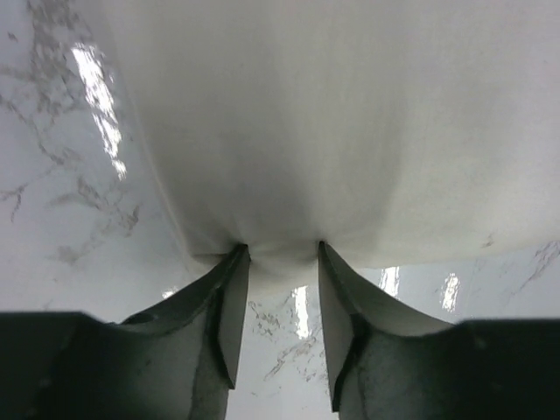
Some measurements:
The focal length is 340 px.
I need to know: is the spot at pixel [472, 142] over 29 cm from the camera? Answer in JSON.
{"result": false}
